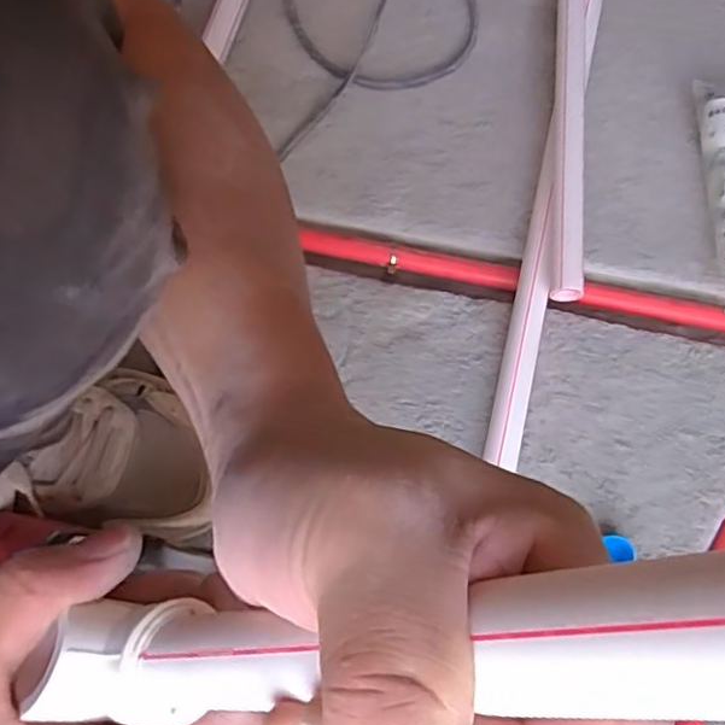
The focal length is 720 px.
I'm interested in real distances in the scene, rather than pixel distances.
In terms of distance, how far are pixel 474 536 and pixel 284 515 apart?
0.040 metres

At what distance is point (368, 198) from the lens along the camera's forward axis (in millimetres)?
618

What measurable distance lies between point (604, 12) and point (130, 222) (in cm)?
68.8

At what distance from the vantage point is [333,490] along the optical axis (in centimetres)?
15.1

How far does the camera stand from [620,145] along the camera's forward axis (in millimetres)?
617

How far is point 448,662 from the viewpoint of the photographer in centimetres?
13.1

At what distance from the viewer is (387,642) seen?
132 mm

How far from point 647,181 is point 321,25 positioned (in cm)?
33.9

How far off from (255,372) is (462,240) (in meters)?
0.413

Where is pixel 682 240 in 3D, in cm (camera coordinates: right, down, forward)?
(27.1, -10.3, 57.2)

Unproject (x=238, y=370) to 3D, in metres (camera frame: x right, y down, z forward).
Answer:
(-0.035, 0.002, 0.222)

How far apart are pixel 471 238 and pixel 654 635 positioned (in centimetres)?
51.2

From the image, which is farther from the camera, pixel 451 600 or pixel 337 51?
pixel 337 51

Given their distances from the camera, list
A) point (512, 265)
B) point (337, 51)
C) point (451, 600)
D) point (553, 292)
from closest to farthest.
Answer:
1. point (451, 600)
2. point (553, 292)
3. point (512, 265)
4. point (337, 51)

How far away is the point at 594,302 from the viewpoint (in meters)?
0.578

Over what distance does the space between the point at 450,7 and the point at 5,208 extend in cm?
63.4

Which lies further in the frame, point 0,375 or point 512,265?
point 512,265

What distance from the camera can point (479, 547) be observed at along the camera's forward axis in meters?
0.149

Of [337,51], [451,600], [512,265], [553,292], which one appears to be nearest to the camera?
[451,600]

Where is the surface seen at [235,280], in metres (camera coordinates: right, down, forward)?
(-0.039, -0.027, 0.242)

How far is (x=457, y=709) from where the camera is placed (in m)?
0.130

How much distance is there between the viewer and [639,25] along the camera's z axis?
2.185ft
